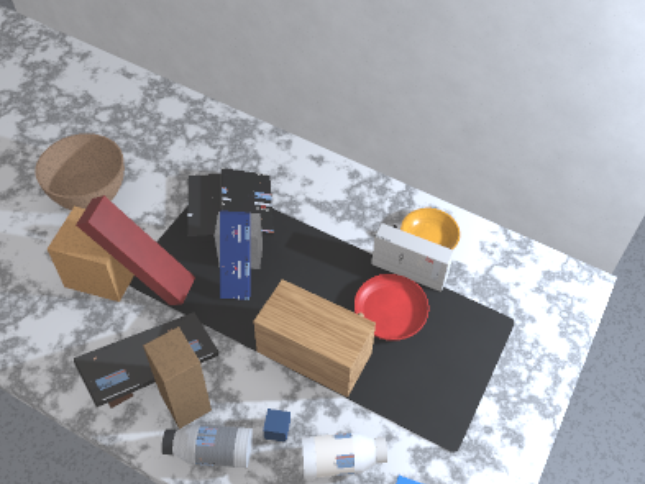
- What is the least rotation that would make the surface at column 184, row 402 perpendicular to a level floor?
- 0 degrees
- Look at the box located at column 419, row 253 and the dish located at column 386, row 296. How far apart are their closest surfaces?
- 0.009 m
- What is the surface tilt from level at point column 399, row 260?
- 90 degrees
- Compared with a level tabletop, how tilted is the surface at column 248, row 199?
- 19 degrees
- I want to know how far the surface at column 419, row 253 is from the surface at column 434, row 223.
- 0.129 m
